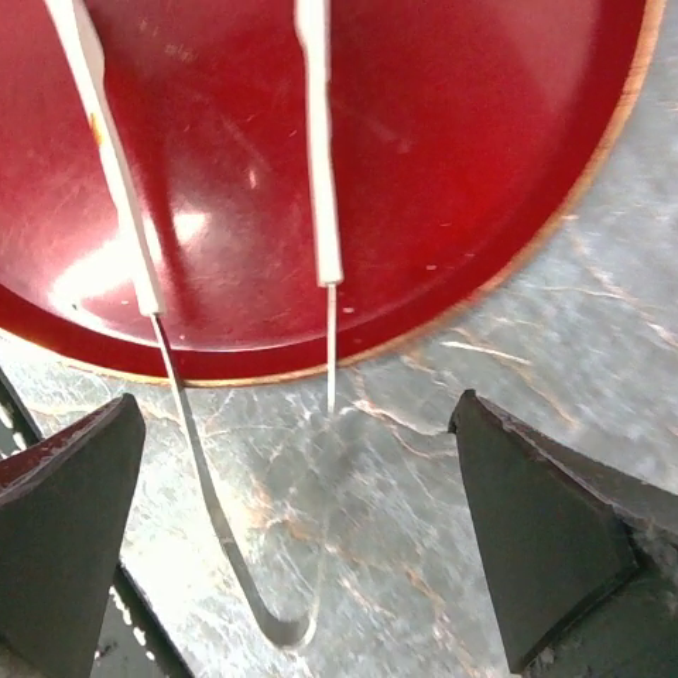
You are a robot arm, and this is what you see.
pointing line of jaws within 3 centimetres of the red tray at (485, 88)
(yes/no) No.
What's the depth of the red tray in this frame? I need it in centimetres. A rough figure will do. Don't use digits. Twenty-two centimetres.
